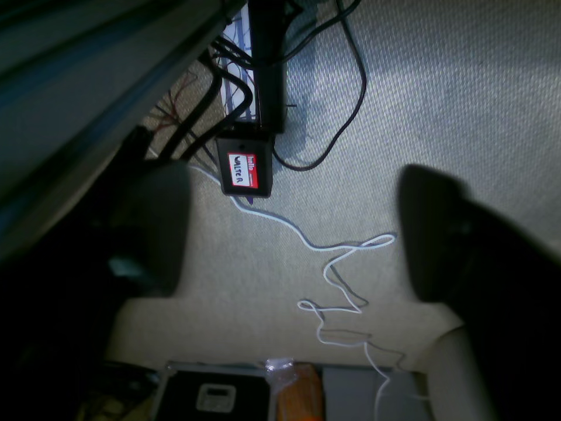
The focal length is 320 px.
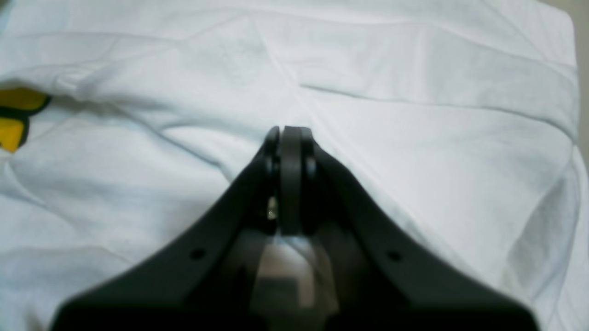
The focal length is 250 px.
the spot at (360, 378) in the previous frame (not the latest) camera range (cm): 110.2
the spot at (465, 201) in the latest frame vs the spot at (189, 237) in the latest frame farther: spot at (465, 201) in the latest frame
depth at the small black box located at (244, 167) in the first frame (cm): 55.1
